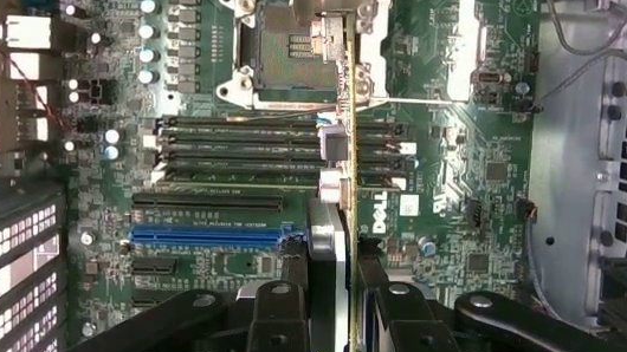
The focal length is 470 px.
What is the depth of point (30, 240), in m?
0.245
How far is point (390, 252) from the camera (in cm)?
28.9
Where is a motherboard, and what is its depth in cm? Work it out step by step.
Location: (206, 103)
Edges: (60, 113), (531, 122)
Size in the image = sqrt((531 - 60)^2 + (122 - 113)^2) = 471 px
Physical size ≈ 28.6 cm
Distance from the camera = focal length * physical size / size in the image = 470 * 28.6 / 471 = 28.5 cm
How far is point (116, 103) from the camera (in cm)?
27.9
